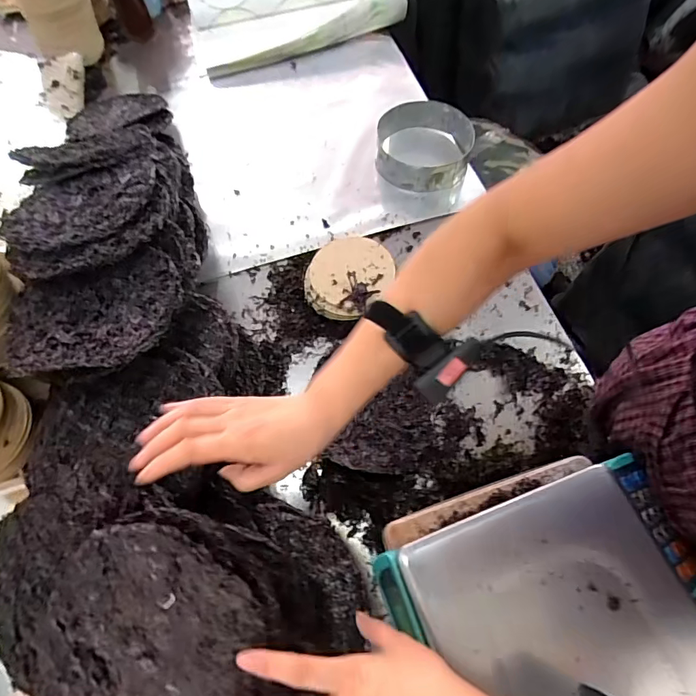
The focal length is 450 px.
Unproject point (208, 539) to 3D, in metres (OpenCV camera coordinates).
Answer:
(-0.117, 0.161, 0.377)

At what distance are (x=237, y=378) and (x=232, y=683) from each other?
359mm

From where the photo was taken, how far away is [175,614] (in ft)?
1.162

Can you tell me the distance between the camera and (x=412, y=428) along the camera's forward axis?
0.644 metres

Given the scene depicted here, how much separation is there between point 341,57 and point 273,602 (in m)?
1.145

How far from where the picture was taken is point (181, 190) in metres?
0.812

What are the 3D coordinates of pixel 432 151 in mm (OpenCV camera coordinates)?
(182, -425, 967)

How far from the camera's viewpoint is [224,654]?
0.344 meters

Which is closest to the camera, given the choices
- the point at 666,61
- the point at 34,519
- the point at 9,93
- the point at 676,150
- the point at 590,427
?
the point at 676,150

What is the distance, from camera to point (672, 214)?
0.288 metres

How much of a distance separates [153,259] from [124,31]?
0.926 m

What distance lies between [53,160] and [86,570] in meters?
0.537

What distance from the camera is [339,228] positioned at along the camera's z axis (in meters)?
0.804

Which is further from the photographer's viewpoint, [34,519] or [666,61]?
[666,61]

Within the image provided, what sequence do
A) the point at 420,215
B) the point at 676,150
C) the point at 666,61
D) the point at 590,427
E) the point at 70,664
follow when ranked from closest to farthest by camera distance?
the point at 676,150 < the point at 70,664 < the point at 590,427 < the point at 420,215 < the point at 666,61

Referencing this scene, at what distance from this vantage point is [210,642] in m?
0.347

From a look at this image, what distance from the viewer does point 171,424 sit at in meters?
0.368

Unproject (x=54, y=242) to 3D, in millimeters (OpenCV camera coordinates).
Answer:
(-346, -124, 528)

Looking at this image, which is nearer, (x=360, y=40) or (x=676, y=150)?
(x=676, y=150)

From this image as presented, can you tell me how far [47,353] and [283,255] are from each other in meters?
0.415

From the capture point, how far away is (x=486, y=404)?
0.656 metres

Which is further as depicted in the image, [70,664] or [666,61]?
[666,61]

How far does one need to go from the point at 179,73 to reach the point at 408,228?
2.273 feet
